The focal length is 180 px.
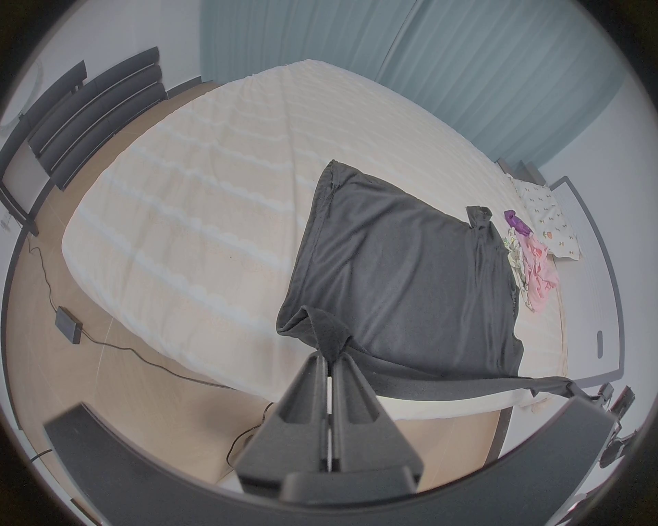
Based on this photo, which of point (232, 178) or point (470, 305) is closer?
point (232, 178)

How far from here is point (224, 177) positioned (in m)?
0.244

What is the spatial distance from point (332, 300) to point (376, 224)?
14.9 cm

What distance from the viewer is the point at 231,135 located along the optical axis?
279 mm

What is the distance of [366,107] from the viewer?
50.3 centimetres

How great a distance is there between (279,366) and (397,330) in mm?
158

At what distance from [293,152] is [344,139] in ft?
0.483

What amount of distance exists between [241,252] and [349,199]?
0.185m

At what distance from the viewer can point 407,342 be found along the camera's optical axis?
0.224m

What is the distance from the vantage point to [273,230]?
0.233 metres

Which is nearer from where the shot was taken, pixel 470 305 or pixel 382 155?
pixel 470 305

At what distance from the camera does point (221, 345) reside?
0.557 feet

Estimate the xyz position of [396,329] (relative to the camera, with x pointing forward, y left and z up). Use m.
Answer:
(0.225, -0.092, -0.091)

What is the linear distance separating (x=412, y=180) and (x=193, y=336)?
1.646 feet

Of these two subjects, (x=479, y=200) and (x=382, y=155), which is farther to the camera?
(x=479, y=200)

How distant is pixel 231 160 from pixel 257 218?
14.0 cm

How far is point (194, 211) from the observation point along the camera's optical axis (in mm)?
208

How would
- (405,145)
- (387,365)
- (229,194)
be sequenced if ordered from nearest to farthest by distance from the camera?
(387,365)
(229,194)
(405,145)

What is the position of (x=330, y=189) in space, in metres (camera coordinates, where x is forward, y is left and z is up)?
(0.279, -0.003, 0.121)

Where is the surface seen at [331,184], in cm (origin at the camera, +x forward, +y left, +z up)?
(28.3, -0.4, 13.2)

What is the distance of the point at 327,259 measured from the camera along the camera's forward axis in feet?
0.764

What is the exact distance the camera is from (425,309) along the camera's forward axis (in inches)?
9.92

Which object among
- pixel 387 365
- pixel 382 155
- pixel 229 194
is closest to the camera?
pixel 387 365
